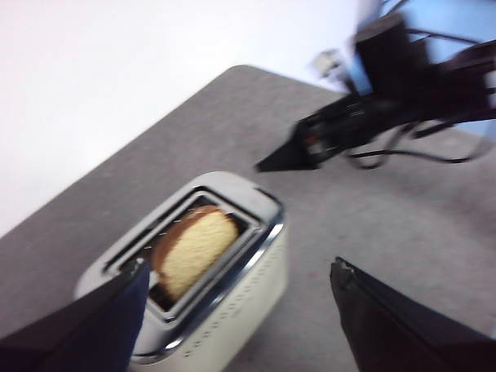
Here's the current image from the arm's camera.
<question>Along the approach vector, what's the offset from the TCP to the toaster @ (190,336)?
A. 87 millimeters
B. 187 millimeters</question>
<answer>B.</answer>
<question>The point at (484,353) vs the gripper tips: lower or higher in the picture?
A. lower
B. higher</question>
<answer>A.</answer>
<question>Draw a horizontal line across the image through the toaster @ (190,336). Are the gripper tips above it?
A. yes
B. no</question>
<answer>A.</answer>
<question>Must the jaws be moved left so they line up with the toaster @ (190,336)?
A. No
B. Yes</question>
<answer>B.</answer>
